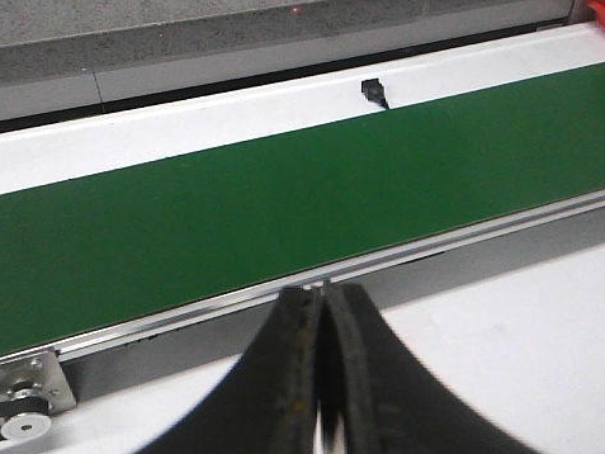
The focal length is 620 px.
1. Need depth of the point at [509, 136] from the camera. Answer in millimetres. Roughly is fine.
516 millimetres.
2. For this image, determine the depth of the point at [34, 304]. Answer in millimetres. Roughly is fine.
409 millimetres.
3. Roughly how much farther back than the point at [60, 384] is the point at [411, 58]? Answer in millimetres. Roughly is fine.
322 millimetres.
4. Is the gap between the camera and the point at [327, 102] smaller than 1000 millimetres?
Yes.
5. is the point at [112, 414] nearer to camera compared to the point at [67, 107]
Yes.
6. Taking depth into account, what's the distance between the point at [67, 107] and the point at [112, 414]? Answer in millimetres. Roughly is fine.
356 millimetres.
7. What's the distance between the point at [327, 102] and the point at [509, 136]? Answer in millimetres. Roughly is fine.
223 millimetres.
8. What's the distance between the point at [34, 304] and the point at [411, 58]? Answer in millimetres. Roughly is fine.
509 millimetres.
